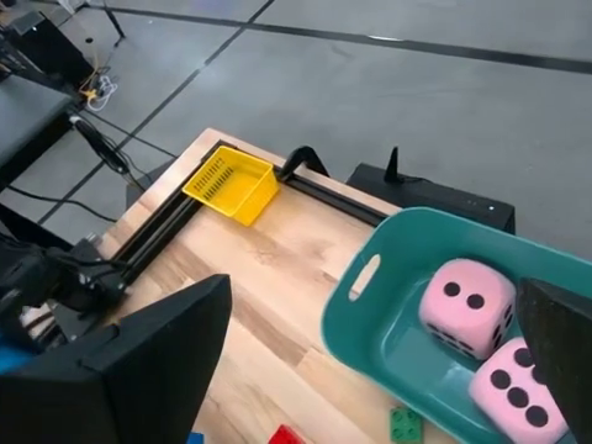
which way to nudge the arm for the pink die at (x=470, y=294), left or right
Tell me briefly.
Confirmed: right.
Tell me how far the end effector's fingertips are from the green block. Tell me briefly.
380mm, roughly.
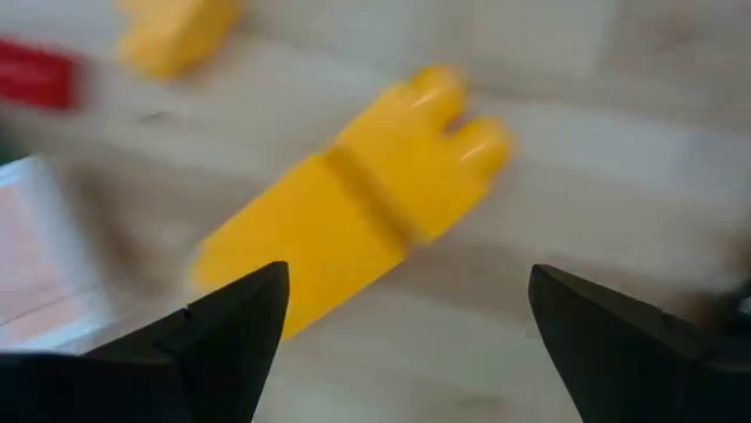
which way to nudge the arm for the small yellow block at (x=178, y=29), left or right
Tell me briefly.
Confirmed: left.
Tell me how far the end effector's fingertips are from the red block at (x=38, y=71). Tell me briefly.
218mm, roughly.
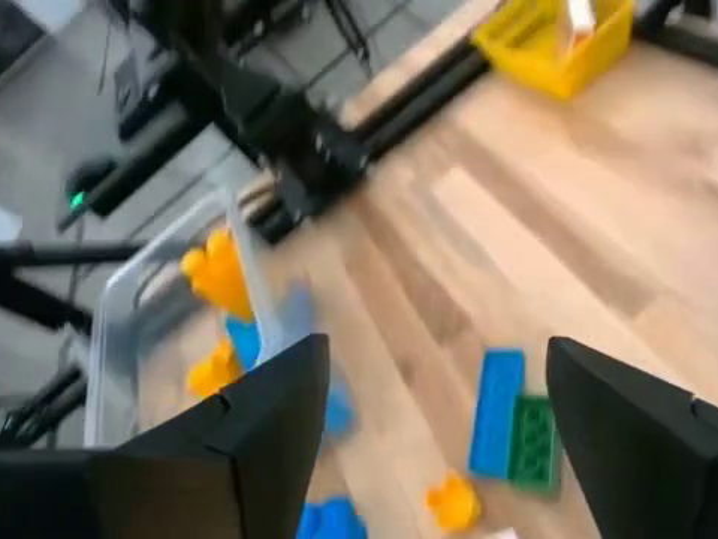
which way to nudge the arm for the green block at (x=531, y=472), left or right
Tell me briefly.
Confirmed: right.
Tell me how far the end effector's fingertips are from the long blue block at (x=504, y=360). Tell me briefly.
299mm, roughly.
